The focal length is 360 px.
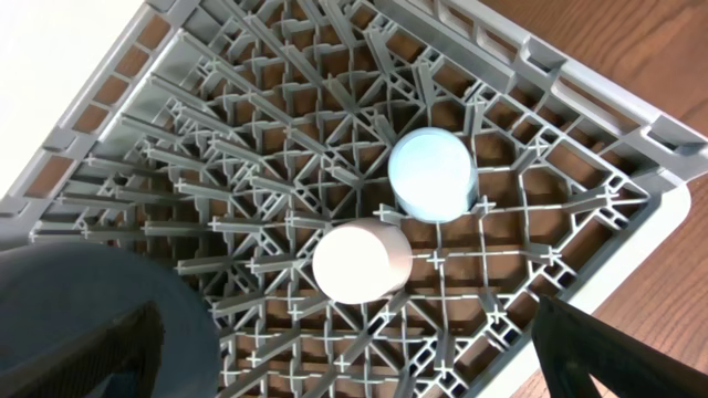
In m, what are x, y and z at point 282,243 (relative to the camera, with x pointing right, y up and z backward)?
(-0.073, -0.050, -0.387)

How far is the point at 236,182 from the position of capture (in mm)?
405

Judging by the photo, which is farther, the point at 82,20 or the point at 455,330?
the point at 82,20

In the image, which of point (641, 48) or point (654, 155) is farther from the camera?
point (641, 48)

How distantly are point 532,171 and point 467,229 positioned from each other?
0.08 m

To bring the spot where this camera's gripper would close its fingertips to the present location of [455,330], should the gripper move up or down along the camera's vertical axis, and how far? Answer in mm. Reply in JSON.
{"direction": "down", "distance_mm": 88}

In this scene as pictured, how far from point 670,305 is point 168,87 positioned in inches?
20.36

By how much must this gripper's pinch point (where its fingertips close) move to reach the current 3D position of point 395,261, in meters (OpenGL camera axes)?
(0.034, -0.013, -0.174)

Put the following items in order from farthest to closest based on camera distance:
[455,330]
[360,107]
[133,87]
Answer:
1. [133,87]
2. [360,107]
3. [455,330]

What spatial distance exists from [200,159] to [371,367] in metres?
0.29

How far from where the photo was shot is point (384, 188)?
363mm

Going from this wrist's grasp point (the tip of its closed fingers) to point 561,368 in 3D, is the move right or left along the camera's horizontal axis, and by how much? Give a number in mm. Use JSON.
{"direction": "right", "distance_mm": 49}

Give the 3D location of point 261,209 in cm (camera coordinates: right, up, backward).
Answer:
(-9.6, -1.4, -38.8)

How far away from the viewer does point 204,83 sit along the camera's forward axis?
42.8cm

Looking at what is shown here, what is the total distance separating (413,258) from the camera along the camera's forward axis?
1.099 feet

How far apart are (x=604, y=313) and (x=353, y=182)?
242 millimetres

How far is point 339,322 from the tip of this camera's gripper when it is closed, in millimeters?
281

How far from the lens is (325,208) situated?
37.0cm

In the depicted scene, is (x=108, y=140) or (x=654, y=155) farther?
(x=108, y=140)

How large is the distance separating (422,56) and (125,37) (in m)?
0.30

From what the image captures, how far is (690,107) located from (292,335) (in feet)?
1.33

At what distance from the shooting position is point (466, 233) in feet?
1.11

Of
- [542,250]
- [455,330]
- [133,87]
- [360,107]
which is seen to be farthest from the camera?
[133,87]

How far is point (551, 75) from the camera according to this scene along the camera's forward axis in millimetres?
253

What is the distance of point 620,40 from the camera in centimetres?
31.7

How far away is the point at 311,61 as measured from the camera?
39.7 cm

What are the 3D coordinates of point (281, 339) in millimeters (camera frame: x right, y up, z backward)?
(-65, -134, -335)
